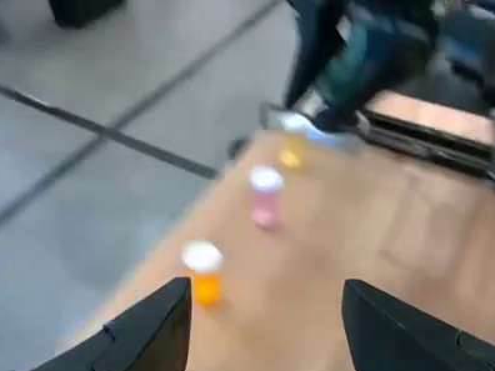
Ignoring sideways offset, the white cap near (203, 257) is ahead of the fingertips along the tool axis by 19.5 centimetres.
The side-to-side move that centers the gripper on the white cap near (203, 257) is 3.8 centimetres to the left.
The distance separating the pink bottle near (266, 180) from the fingertips is 27.6 centimetres.
